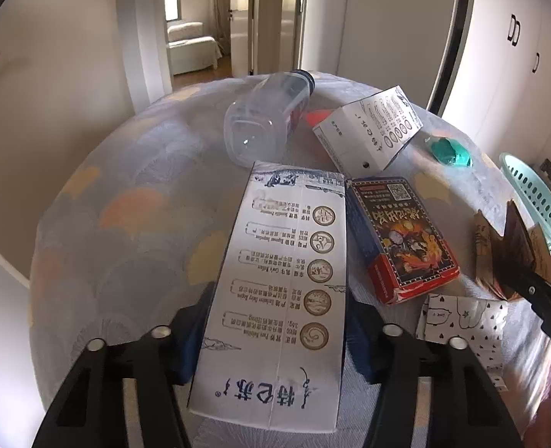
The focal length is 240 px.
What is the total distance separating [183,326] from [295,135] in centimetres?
19.8

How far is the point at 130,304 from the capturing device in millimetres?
115

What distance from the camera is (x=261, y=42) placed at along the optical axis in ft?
5.27

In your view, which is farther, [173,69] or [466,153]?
[173,69]

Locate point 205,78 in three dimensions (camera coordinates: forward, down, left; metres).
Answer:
(2.598, -1.915, 0.932)

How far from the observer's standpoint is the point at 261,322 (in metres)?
0.08

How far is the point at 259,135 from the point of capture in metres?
0.16

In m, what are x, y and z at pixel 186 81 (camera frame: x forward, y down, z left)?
(2.574, -1.902, 1.186)

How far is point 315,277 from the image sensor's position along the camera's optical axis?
0.10 metres

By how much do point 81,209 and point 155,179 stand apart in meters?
0.08

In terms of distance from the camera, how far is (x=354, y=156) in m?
0.16

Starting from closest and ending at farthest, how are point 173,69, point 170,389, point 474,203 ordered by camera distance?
point 170,389 < point 474,203 < point 173,69

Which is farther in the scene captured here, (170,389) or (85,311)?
(85,311)

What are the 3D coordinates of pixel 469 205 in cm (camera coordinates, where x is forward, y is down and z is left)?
(17.8, -1.9, -19.5)

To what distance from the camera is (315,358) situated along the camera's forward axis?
7.5 cm

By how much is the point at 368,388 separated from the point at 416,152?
0.776 ft

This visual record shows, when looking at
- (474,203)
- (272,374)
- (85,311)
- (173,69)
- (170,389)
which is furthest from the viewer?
(173,69)

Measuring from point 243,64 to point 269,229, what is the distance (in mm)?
2720

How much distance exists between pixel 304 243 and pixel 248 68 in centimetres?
253.6

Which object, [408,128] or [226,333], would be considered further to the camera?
[408,128]

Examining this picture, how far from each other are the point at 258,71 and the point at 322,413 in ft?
7.75

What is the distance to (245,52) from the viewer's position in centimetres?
199.3

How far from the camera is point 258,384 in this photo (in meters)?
0.07
